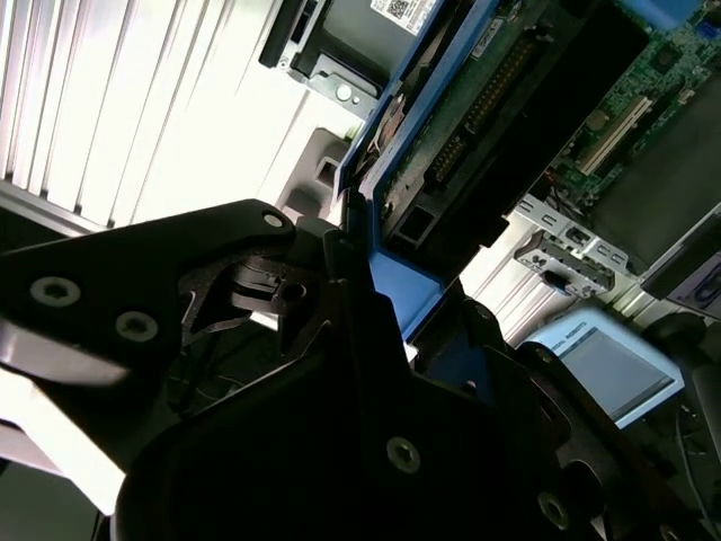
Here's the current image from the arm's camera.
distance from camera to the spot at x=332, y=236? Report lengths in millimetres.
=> That's 119 mm.
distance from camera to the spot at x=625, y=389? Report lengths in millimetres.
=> That's 614 mm.
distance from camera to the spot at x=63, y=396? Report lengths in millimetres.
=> That's 65 mm.
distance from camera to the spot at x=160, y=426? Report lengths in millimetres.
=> That's 67 mm.
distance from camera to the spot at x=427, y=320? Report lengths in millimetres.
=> That's 136 mm.
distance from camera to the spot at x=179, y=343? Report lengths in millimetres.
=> That's 71 mm.
